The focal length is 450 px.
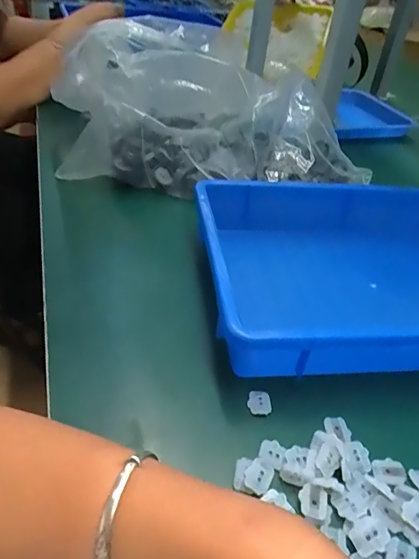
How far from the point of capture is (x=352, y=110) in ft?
3.348

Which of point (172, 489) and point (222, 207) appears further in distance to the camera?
point (222, 207)

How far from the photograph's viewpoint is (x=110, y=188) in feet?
2.000

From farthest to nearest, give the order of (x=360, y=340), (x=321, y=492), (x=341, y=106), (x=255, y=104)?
(x=341, y=106) > (x=255, y=104) > (x=360, y=340) > (x=321, y=492)

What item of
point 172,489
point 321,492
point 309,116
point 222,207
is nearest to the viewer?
point 172,489

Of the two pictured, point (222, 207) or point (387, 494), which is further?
point (222, 207)

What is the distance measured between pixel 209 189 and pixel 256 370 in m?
0.223

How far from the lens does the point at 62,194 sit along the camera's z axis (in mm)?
607

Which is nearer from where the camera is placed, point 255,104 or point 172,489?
point 172,489

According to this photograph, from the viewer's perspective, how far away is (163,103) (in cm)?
68.1

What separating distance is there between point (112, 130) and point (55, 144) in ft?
0.538

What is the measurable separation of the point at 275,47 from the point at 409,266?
878 millimetres

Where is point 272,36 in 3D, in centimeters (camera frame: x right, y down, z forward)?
(16.9, -65.2, 120.5)

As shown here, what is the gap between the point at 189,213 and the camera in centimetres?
56.7

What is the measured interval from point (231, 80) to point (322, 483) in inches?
26.15

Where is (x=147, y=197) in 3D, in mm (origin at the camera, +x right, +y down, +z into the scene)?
(-83, -110, 599)

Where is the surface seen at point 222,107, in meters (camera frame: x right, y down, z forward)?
(0.024, -0.310, 0.807)

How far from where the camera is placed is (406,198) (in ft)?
1.890

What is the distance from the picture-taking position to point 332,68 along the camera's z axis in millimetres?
690

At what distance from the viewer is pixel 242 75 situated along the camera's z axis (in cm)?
57.3

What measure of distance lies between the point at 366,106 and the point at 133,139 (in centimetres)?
63.8

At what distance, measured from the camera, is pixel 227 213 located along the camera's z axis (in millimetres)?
518

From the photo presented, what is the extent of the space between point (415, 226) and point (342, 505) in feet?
1.366
